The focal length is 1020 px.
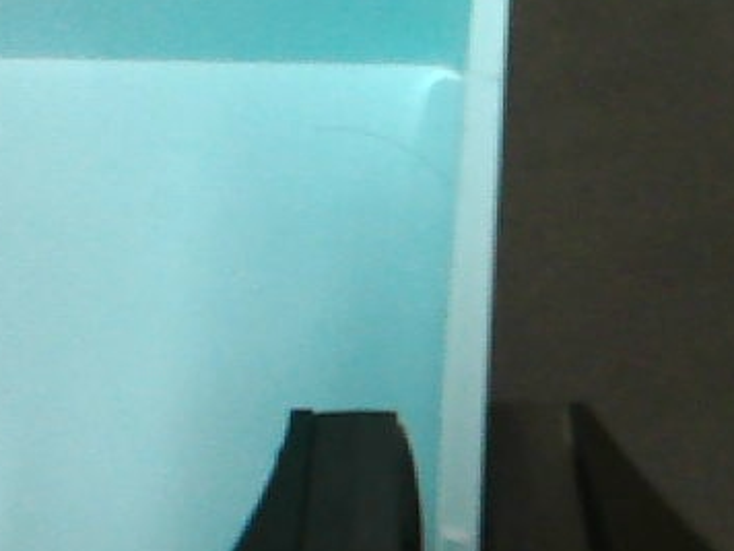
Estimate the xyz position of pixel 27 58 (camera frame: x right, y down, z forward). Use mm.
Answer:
(-81, -52, 249)

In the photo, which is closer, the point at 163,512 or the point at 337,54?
the point at 163,512

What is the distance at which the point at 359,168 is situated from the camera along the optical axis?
0.229 meters

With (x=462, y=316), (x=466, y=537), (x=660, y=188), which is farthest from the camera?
(x=660, y=188)

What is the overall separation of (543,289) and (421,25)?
31.0 centimetres

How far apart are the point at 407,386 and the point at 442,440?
110 millimetres

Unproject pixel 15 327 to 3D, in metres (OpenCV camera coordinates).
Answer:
(-0.071, 0.010, 0.215)

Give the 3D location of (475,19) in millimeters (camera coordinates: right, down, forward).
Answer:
(14, -33, 130)

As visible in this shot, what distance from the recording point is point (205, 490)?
213 mm

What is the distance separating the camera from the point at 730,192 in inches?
21.74

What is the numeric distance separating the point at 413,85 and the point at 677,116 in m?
0.386

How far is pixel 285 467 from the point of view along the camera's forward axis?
104 mm

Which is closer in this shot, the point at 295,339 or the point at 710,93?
the point at 295,339

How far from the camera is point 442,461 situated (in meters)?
0.103

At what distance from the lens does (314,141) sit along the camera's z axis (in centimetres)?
23.2

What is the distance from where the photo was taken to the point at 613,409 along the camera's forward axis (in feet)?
1.614

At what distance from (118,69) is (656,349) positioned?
34.2cm

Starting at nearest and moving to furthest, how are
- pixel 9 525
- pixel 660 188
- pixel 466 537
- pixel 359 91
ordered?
1. pixel 466 537
2. pixel 9 525
3. pixel 359 91
4. pixel 660 188

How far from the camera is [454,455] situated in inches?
4.07

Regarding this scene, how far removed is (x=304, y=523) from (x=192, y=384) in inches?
4.75

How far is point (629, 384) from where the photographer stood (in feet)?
1.635

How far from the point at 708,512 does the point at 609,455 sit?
38.7 centimetres

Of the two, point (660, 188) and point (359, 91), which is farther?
point (660, 188)
